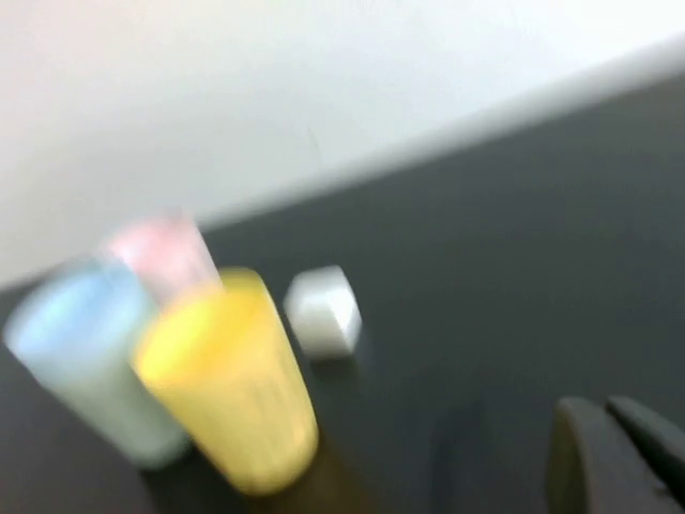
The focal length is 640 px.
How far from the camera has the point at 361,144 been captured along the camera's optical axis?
62.4 cm

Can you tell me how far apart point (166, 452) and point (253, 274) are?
0.160m

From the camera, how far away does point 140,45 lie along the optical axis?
582 millimetres

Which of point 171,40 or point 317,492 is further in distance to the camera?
point 171,40

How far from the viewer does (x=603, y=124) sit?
46.5 centimetres

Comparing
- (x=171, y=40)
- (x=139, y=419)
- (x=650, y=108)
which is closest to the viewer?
(x=139, y=419)

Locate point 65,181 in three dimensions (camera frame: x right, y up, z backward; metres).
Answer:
(-0.274, 0.085, -0.666)

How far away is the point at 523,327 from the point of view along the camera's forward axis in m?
0.338

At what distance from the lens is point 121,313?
0.345m

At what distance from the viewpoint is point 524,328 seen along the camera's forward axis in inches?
13.27

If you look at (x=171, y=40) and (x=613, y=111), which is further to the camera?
(x=171, y=40)

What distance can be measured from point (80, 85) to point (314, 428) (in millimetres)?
437

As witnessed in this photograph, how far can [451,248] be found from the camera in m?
0.413

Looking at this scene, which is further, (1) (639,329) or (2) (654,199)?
(2) (654,199)

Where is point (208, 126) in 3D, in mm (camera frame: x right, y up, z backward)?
(-121, 133, -626)

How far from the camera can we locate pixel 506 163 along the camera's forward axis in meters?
0.471

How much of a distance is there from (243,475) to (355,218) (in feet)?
0.776

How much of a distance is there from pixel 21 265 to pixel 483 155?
0.520m

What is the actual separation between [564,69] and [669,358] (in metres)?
0.357

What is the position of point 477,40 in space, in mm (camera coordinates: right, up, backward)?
(125, 195, -565)

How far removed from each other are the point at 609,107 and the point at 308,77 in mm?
260

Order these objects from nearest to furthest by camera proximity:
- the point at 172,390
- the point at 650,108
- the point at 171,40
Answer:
the point at 172,390
the point at 650,108
the point at 171,40

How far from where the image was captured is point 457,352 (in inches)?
13.42
